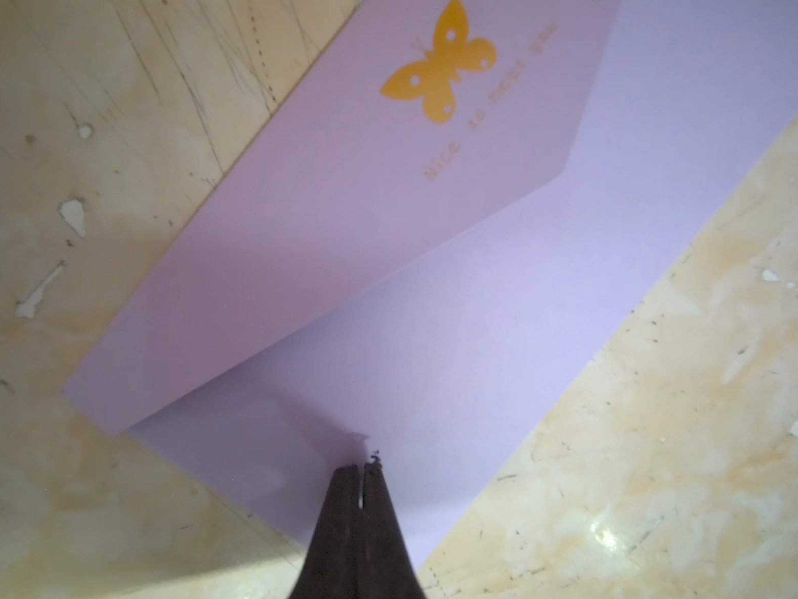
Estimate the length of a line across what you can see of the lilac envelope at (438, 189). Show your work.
Real size ≈ 10.8 cm
Edges: (304, 78), (612, 333)
Size in pixels = √((612 − 304)² + (333 − 78)²) = 400 px
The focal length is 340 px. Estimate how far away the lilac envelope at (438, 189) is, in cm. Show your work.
Depth = focal length × real size / size in pixels = 340 × 10.8 / 400 = 9.2 cm
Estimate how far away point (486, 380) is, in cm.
9.7
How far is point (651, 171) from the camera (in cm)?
9.3
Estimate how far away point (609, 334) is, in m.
0.102
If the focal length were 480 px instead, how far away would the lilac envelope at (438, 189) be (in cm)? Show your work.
Depth = focal length × real size / size in pixels = 480 × 10.8 / 400 = 13.0 cm
